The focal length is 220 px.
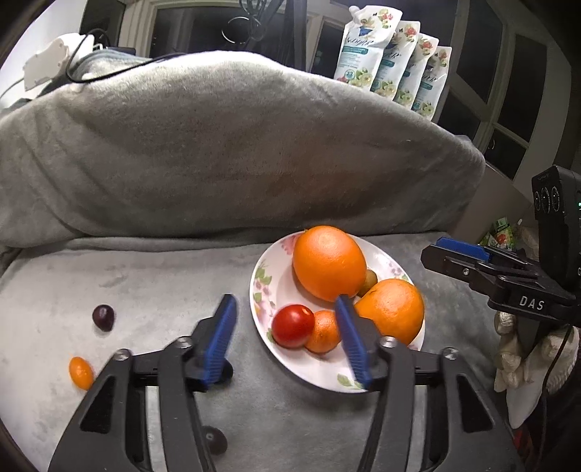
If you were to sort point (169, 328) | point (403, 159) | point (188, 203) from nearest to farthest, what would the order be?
point (169, 328)
point (188, 203)
point (403, 159)

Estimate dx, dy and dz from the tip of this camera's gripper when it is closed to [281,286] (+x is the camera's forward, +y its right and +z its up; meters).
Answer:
(0.080, -0.004, -0.008)

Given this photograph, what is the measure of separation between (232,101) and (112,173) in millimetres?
126

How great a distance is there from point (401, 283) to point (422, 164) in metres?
0.201

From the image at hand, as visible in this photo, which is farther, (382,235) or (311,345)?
(382,235)

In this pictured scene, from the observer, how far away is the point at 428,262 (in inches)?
5.67

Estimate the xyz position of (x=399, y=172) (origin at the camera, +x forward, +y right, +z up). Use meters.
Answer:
(0.257, 0.149, 0.090)

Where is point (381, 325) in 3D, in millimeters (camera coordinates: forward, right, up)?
(142, 69, -61)

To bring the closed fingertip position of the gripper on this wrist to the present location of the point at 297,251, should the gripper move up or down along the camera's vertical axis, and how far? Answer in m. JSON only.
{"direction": "up", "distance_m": 0.026}

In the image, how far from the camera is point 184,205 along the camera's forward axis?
0.202 meters

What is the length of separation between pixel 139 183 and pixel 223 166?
8.1 centimetres

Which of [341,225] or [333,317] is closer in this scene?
[333,317]

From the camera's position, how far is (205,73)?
0.435 ft

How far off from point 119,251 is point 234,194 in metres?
0.159

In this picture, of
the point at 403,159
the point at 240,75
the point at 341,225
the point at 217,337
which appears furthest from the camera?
the point at 341,225

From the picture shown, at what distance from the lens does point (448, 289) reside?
269 mm

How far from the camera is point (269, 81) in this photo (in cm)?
15.1

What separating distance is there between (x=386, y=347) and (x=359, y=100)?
0.706ft

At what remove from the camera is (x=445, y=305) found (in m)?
0.245

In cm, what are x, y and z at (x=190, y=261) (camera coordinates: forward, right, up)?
(22.4, -10.3, -2.2)

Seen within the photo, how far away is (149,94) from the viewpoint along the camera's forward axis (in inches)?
4.78

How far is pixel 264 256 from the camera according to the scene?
0.211 metres

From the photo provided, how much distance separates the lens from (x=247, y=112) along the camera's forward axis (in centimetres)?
15.7

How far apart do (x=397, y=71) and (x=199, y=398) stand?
56.8 cm

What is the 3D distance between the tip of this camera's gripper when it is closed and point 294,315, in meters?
0.022

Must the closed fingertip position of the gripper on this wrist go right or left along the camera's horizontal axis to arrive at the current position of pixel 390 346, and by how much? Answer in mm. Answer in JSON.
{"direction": "right", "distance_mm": 39}
